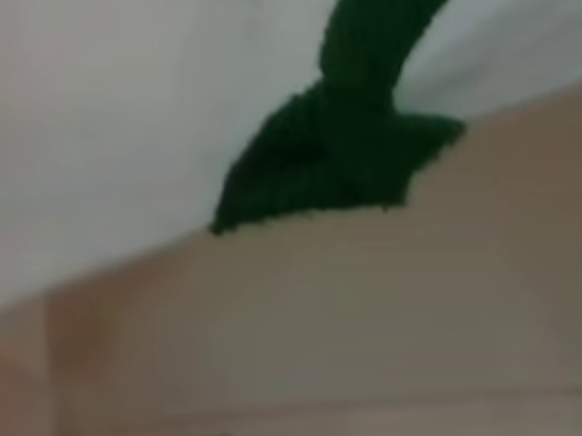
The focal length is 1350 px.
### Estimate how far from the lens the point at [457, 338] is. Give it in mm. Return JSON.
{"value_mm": 275}

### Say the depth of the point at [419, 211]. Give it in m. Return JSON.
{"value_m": 0.292}

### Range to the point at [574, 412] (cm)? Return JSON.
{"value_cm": 26.9}

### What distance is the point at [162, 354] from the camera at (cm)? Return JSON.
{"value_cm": 26.3}

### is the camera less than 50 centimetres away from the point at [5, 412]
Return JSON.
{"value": true}

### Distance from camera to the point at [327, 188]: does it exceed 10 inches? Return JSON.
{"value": false}

